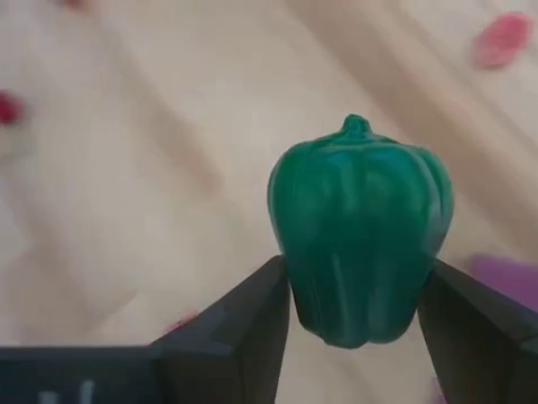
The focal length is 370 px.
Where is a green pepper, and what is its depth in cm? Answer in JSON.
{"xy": [360, 195], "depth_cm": 7.8}
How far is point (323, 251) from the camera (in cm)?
8.4
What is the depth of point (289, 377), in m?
0.222
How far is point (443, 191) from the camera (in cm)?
8.5
